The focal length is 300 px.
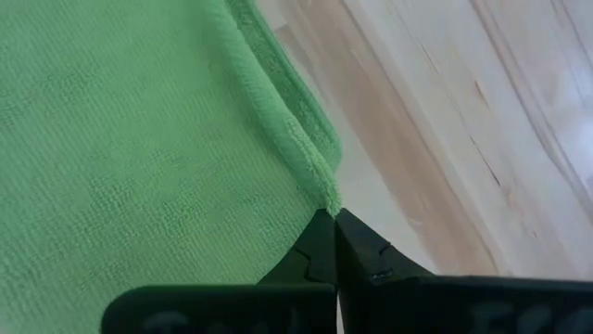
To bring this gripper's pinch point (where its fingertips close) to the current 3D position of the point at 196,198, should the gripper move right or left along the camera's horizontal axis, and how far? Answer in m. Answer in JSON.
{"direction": "left", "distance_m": 0.053}

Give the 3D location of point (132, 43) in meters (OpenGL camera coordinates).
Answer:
(-0.069, 0.052, -0.123)

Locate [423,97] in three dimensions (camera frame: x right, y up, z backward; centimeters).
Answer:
(7.1, 4.1, -17.1)

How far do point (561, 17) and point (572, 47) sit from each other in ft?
0.072

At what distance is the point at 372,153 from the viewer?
0.527 ft

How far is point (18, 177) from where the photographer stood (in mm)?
112

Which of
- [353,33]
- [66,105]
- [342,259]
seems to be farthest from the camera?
[353,33]

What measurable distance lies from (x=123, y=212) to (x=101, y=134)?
3.3 centimetres

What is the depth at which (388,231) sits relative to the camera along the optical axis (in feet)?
0.531

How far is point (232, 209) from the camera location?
12.9 centimetres

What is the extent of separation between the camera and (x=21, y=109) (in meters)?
0.112

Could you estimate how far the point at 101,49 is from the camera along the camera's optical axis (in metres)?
0.120

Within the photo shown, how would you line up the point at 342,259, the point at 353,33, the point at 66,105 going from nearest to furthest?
the point at 342,259, the point at 66,105, the point at 353,33

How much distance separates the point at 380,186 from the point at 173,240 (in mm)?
105

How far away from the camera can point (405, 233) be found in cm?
16.4

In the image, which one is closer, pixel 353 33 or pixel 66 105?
pixel 66 105

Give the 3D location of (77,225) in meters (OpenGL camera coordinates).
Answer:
(-0.086, -0.022, -0.115)

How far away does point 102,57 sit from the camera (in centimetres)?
12.0

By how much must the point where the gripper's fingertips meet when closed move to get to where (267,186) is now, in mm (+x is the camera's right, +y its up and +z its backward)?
(-24, 11, -22)

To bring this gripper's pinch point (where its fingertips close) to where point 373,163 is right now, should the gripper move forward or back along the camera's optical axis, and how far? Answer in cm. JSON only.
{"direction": "forward", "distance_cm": 5.1}

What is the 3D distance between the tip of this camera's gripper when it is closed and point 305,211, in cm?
2.5

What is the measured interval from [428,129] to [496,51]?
7.3 cm

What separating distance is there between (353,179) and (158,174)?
9.3 cm

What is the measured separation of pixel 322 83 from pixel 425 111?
63 mm

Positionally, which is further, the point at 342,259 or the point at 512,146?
the point at 512,146

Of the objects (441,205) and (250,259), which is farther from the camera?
(441,205)

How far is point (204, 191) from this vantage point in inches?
4.99
